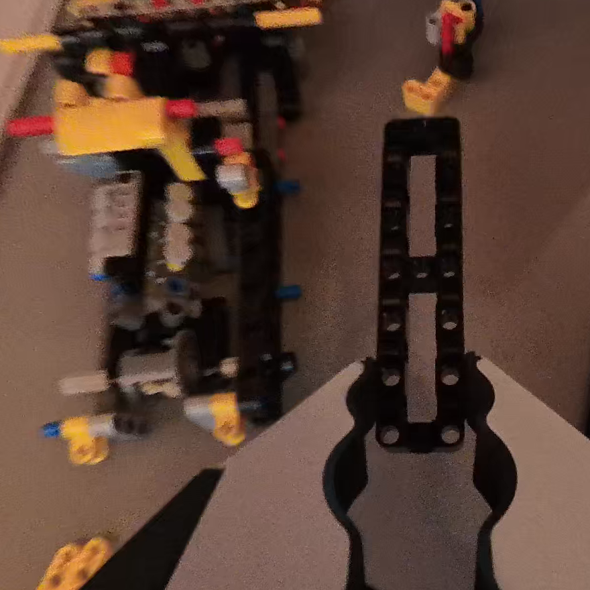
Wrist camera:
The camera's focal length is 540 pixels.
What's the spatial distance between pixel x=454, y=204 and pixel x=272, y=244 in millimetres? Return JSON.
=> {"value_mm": 80}
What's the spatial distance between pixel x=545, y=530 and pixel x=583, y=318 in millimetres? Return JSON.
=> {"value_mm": 140}
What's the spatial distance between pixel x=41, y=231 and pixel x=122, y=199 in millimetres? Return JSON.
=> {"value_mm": 81}
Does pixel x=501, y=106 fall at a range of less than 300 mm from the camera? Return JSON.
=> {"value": true}
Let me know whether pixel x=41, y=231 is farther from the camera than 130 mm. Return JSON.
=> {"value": true}
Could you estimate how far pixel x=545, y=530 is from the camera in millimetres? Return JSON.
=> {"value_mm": 69}
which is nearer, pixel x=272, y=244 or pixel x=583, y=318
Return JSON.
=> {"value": "pixel x=583, y=318"}
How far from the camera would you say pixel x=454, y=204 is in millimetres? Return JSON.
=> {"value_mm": 161}
